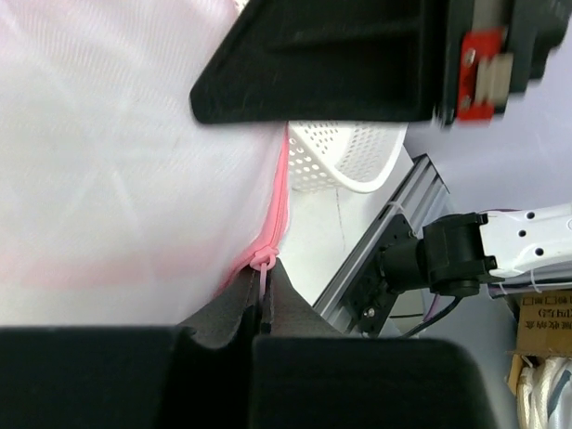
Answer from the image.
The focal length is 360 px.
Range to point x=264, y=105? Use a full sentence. The camera is separated from point x=264, y=105 by 12.1 cm.
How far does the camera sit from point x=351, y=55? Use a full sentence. Measured from the camera, point x=351, y=55 is 10.7 cm away.
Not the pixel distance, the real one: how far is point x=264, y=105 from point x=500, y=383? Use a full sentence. distance from point x=264, y=105 to point x=500, y=383 is roughly 73.6 cm
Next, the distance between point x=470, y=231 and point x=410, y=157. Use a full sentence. The segment joining point x=470, y=231 and point x=410, y=157 has a length of 34.8 cm.
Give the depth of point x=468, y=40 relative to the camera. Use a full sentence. Point x=468, y=40 is at a depth of 8.0 cm.
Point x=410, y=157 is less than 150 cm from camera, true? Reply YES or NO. YES.
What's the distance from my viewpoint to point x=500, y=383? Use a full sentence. The camera sees point x=500, y=383 at a depth of 64.4 cm.
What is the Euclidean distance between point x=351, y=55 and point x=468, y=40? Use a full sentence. As the crow flies, point x=351, y=55 to point x=468, y=40 is 3.5 cm.
